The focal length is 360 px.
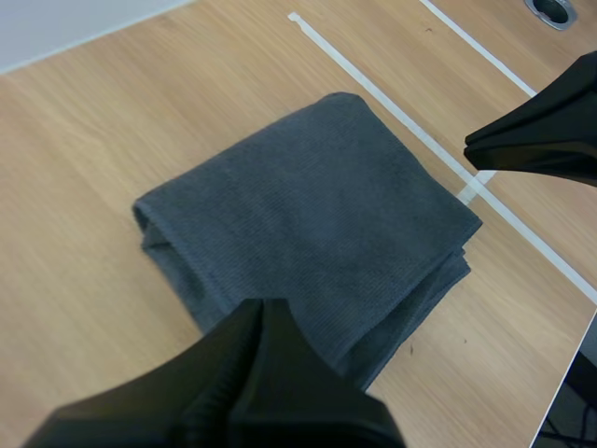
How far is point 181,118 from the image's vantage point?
335 millimetres

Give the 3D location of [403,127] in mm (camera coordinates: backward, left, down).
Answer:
(-362, -99, -94)

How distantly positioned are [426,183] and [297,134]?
0.376 ft

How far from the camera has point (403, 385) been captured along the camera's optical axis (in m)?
0.26

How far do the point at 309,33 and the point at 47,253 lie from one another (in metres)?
0.34

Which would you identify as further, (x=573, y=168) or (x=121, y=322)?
(x=121, y=322)

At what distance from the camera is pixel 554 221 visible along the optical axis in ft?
1.10

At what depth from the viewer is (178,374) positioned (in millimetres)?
68

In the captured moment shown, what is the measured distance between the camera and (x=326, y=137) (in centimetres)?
29.5

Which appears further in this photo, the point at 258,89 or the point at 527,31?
the point at 527,31

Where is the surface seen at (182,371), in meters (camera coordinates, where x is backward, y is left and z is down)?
(-0.069, 0.023, 0.029)

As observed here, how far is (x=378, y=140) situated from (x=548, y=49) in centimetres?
31.2

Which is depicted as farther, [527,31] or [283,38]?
[527,31]

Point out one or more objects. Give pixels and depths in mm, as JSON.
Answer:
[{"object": "towel", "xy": [308, 206], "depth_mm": 264}]

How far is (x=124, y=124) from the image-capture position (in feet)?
1.06

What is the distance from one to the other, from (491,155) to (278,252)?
148mm

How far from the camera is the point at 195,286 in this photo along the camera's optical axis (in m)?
0.24

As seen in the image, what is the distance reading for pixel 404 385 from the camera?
0.852 feet
